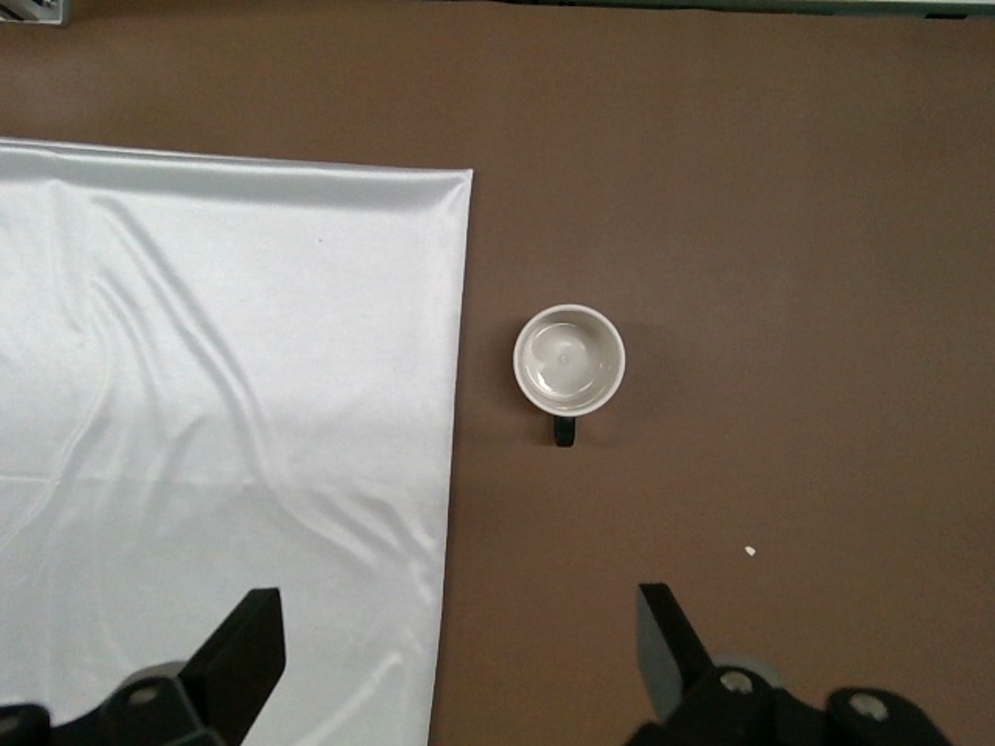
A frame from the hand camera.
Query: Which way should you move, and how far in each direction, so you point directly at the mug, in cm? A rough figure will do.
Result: 8cm to the right; 3cm up
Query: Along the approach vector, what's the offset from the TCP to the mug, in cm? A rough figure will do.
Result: approximately 43cm
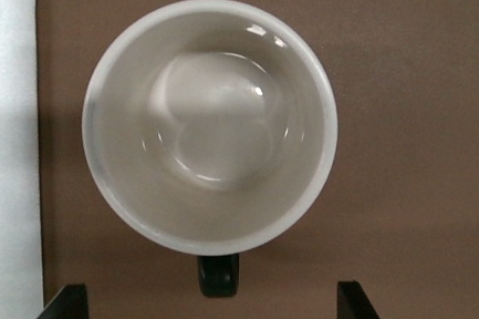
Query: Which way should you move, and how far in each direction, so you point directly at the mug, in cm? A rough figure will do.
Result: 1cm to the left; 6cm up
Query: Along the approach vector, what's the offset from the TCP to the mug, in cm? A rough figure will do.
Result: approximately 8cm
